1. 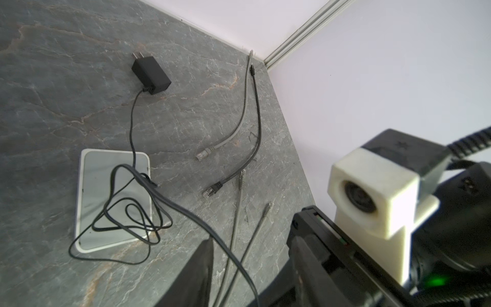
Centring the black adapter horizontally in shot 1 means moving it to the right.
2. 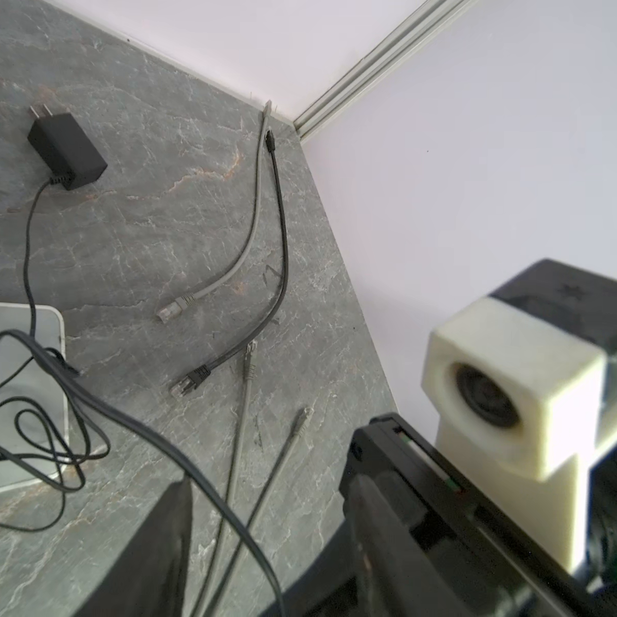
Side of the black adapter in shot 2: left.
